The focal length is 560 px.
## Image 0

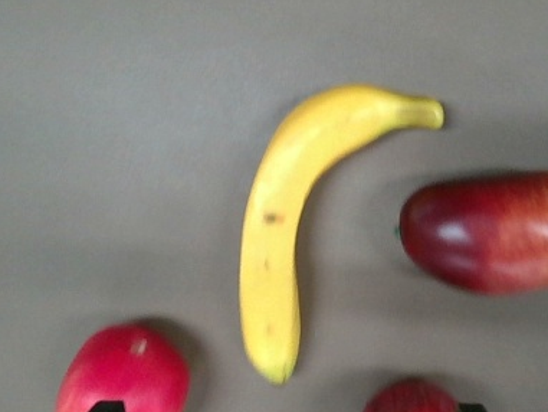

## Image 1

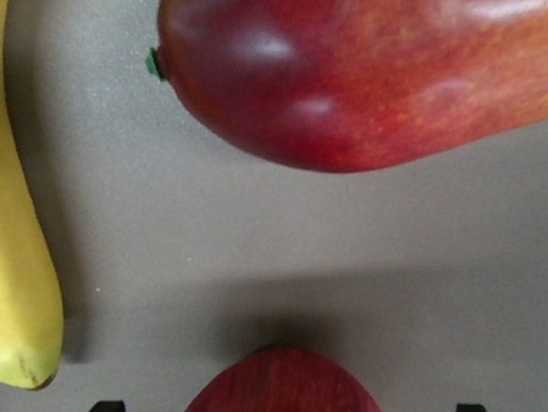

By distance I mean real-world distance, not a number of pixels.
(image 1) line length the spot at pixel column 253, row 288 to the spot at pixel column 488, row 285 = 8.1 centimetres
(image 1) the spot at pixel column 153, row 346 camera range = 20.8 centimetres
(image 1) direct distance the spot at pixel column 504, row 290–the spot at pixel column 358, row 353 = 5.6 centimetres
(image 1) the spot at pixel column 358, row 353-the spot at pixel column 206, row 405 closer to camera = the spot at pixel column 206, row 405
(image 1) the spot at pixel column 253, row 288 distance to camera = 19.6 centimetres
